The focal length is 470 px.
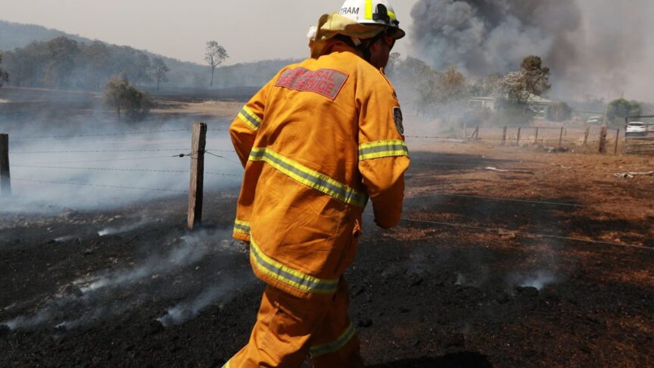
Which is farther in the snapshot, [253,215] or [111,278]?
[111,278]

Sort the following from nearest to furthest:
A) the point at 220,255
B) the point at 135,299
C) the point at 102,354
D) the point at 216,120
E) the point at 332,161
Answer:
the point at 332,161
the point at 102,354
the point at 135,299
the point at 220,255
the point at 216,120

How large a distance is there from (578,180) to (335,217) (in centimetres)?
1227

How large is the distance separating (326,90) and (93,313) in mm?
3358

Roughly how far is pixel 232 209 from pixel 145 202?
2189 mm

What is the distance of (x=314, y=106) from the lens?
2.09 m

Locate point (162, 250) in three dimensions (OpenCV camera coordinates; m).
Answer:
(-2.17, 0.87, 6.07)

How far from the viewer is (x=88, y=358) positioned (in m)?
3.37

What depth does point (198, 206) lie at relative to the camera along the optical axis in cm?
703

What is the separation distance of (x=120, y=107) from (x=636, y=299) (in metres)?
44.7

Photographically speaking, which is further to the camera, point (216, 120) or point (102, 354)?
point (216, 120)

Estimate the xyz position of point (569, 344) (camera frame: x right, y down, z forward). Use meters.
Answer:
(1.81, 1.21, 3.53)

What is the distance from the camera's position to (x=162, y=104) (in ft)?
203

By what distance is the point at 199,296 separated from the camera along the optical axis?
4.53 metres

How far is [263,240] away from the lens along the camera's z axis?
82.8 inches

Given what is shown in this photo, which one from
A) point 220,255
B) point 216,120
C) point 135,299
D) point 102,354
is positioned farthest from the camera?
point 216,120

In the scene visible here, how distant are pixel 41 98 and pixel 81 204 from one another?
70417 mm

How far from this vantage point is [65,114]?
47.8 meters

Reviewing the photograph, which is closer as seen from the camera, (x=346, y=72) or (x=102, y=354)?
(x=346, y=72)

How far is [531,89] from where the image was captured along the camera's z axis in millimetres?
53364

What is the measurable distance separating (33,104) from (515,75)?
5928 centimetres

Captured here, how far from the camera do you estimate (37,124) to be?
4066cm

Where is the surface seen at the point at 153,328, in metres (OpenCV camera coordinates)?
(-1.44, 1.19, 3.79)
